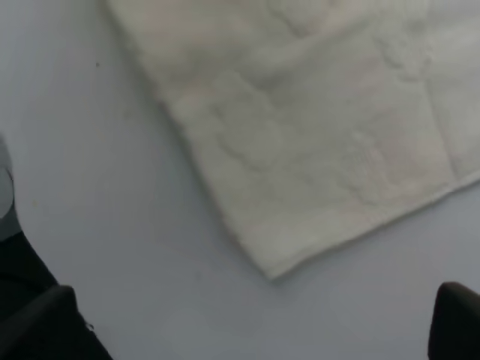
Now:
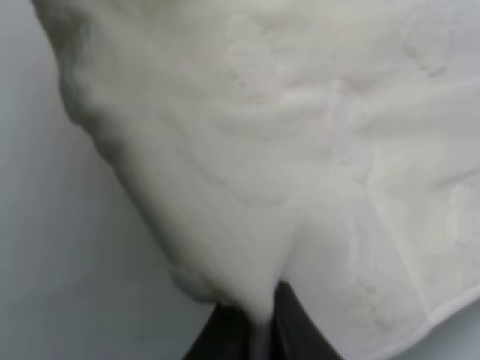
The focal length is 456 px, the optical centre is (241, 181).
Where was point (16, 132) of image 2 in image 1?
[28, 85]
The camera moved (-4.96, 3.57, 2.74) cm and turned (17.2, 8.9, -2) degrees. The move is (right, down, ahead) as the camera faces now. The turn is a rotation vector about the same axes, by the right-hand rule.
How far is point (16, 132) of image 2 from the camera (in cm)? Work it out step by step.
Match in image 1: (28, 85)
Lens distortion: small
Corrected for the turn = (28, 85) rotated by (-17.2, -8.9, 2) degrees = (-59, 212)
Parallax in y = 212 - 132 = 80 px
Pixels from centre = 212 - 181 = 31 px
Depth = (focal length * move down - pixels from centre * move ahead) / parallax = (456 * 3.57 - 31 * 2.74) / 80 = (1627.92 - 84.94) / 80 = 1542.98 / 80 = 19.3 cm
